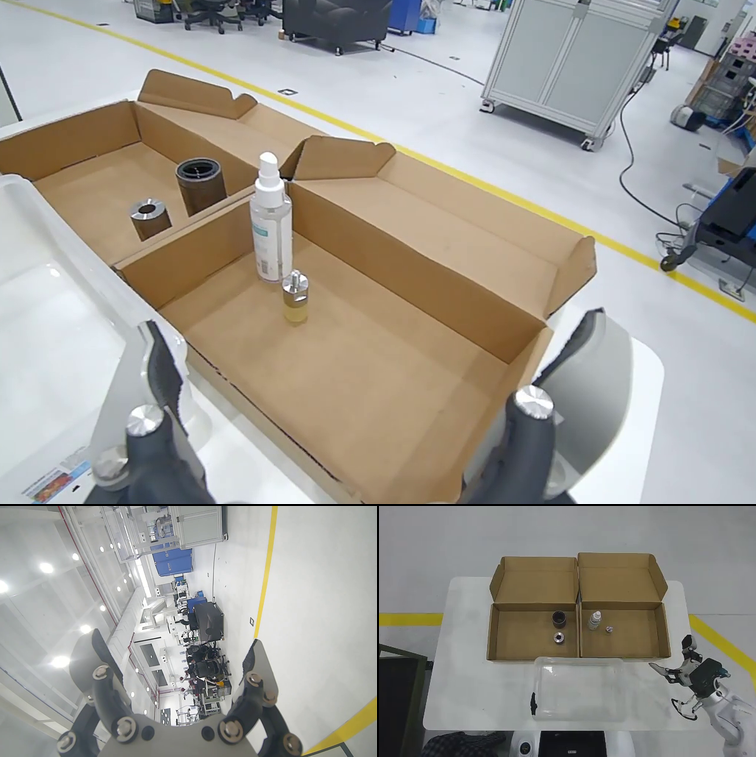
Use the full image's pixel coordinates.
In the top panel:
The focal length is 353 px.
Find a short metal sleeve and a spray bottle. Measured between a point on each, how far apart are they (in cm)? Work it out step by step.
Short metal sleeve: at (150, 219), depth: about 37.3 cm
Spray bottle: at (271, 219), depth: about 33.3 cm
Offset across the image: about 14.0 cm
Depth offset = 37.3 - 33.3 = 4.0 cm
Straight-line distance = sqrt(offset across the image^2 + depth offset^2) = sqrt(14.0^2 + 4.0^2) = 14.6 cm
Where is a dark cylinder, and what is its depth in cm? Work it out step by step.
Location: (197, 186)
Opposite edges: (180, 191), (222, 177)
Size in pixels = sqrt((222 - 180)^2 + (191 - 177)^2) = 44 px
True size: about 5.0 cm
Distance = focal length * true size / size in pixels = 353 * 5.0 / 44 = 40.1 cm
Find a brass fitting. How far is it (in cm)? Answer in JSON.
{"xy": [295, 298], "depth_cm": 34.1}
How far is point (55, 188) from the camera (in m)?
0.470
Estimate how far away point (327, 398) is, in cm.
31.5
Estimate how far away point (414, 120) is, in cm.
246.1
